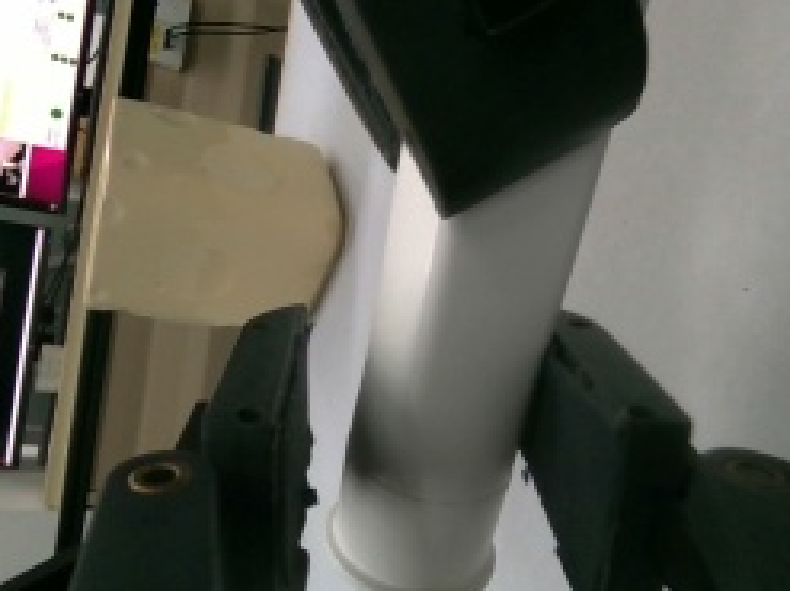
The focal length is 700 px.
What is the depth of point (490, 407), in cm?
7.9
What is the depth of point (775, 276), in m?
0.123
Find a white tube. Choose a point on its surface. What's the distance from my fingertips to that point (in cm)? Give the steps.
Where the fingertips would meet: at (402, 369), depth ≈ 11.4 cm
White tube: at (474, 269), depth ≈ 7.2 cm
Forward = object depth - fingertip depth = 7.2 - 11.4 = -4.2 cm
Right of the fingertips ≈ 0.4 cm
Down from the fingertips ≈ -1.3 cm
Total distance = √(forward² + right² + down²) = √((-4.2)² + 0.4² + (-1.3)²) = 4.4 cm
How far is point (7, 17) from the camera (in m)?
1.632
